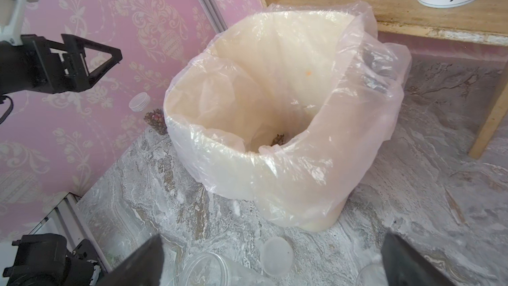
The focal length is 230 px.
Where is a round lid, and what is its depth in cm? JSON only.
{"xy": [276, 257], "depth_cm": 38.0}
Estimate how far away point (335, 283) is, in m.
0.335
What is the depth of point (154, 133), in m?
0.704
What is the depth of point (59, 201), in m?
0.657
